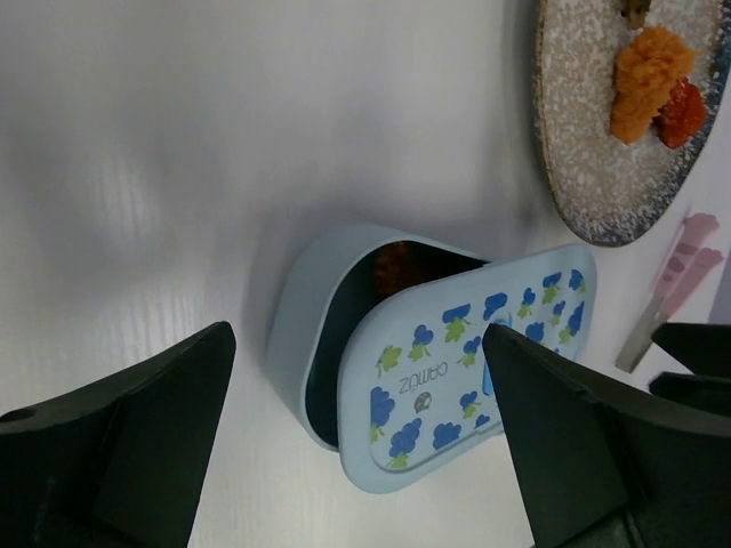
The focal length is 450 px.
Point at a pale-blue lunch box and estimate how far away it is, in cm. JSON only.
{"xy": [384, 381], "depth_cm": 18.5}
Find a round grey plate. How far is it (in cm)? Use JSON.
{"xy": [612, 188], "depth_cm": 33.9}
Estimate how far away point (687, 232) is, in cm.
45.5
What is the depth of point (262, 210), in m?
0.188
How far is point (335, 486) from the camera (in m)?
0.260
